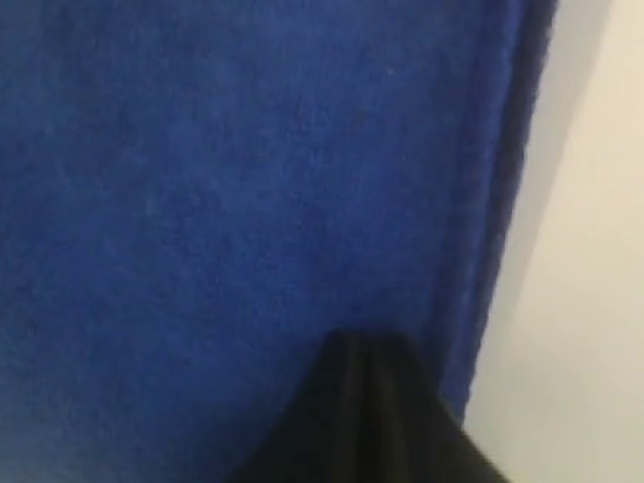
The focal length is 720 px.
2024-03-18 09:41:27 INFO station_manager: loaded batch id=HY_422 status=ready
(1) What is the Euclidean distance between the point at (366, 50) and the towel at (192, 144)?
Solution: 1.3 in.
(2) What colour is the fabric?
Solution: The fabric is dark blue.
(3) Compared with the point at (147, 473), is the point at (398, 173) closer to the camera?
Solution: Yes.
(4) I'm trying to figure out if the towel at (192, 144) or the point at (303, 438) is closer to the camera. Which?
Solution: The point at (303, 438).
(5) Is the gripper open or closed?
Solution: The gripper looks closed, with its dark fingers together.
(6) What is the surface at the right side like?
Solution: It is a plain, pale, smooth-looking surface.
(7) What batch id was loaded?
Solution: HY_422
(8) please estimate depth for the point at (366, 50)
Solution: 4.5 in.
